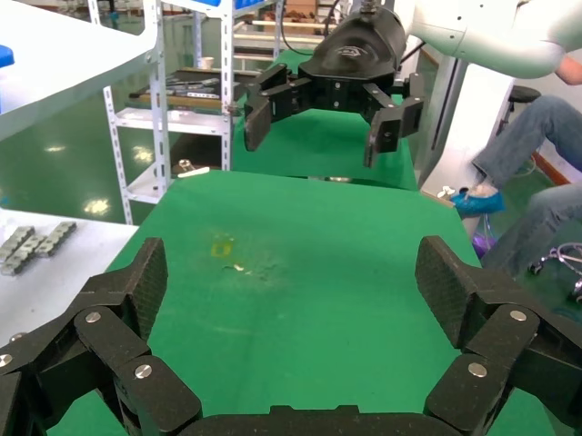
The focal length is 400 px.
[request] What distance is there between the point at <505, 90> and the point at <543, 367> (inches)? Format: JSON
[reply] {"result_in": 59.9}
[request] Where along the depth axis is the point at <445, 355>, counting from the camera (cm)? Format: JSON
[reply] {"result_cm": 47.4}
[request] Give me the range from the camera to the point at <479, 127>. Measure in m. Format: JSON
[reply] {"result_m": 1.461}
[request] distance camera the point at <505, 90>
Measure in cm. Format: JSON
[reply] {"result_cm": 139.1}
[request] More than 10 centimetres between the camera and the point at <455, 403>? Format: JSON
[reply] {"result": false}
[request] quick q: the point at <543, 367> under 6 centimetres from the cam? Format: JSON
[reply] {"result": false}
